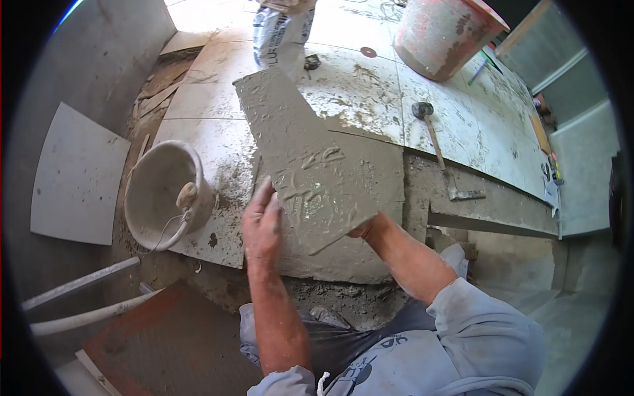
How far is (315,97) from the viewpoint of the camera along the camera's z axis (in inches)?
27.46

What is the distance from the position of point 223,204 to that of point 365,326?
66.1cm

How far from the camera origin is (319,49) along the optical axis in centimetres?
75.3

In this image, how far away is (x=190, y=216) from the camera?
393 mm

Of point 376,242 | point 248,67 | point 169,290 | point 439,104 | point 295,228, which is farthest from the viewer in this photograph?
point 439,104

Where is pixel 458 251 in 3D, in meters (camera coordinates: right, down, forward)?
(0.475, 0.165, 0.547)

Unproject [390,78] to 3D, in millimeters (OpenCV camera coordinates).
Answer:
(338, -571, 763)

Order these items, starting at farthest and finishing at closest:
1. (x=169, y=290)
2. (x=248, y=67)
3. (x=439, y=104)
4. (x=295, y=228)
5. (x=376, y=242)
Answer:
(x=439, y=104)
(x=248, y=67)
(x=169, y=290)
(x=376, y=242)
(x=295, y=228)

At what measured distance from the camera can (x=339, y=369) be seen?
318mm

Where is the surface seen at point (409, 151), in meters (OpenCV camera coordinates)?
(0.365, -0.200, 0.723)

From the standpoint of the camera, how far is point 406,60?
757 mm

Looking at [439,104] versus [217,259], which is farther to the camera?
[439,104]

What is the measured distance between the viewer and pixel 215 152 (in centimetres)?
62.8

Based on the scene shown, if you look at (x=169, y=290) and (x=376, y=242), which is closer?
(x=376, y=242)

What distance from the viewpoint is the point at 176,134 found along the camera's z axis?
2.085 feet

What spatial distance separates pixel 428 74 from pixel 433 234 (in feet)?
2.776

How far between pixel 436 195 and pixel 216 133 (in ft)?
2.927

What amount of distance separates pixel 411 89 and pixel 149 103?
4.354 feet

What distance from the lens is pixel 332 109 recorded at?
2.273 ft

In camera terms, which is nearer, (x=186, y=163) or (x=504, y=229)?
(x=186, y=163)

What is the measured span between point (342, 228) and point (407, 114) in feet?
2.297

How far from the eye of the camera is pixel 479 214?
74.9 cm

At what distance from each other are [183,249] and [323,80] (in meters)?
0.826
